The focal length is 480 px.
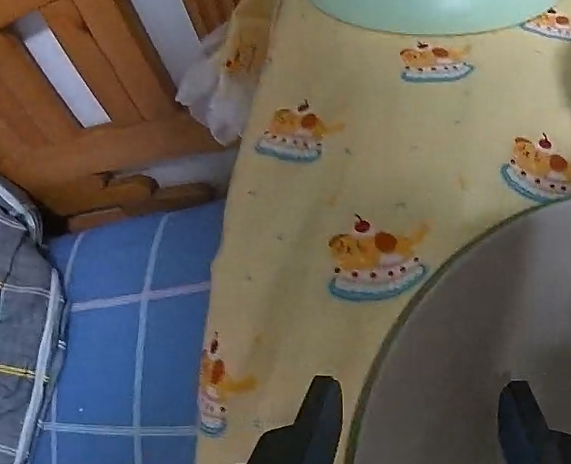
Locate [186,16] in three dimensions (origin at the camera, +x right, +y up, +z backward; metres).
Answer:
(-0.108, 0.209, -0.429)

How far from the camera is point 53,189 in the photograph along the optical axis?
68.8 centimetres

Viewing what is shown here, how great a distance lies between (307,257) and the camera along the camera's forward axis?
18.1 cm

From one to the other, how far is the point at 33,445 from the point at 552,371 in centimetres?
63.6

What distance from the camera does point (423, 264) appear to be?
0.546ft

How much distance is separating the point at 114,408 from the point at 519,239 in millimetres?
519

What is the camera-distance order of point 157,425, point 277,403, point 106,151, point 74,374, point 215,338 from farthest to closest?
point 106,151
point 74,374
point 157,425
point 215,338
point 277,403

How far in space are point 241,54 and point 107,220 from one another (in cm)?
43.9

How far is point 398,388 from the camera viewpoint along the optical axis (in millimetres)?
86

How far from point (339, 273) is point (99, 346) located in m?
0.470

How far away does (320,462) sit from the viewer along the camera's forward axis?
9.0 centimetres

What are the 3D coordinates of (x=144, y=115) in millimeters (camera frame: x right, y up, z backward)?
(-175, 139, -545)

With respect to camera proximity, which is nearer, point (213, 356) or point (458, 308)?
point (458, 308)

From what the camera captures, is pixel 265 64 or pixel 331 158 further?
pixel 265 64

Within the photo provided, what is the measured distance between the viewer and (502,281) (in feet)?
0.322

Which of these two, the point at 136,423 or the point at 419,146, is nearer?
the point at 419,146

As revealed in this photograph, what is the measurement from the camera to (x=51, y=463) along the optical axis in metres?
0.505

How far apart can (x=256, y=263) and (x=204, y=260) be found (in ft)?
1.247

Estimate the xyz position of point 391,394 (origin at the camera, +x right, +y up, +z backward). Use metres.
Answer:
(0.019, -0.031, -0.085)

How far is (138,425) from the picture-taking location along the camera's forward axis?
0.480 m

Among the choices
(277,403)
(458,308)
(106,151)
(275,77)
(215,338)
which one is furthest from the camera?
(106,151)

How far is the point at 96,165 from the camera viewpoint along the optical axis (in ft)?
2.090

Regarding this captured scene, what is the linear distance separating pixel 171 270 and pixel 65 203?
0.291 metres
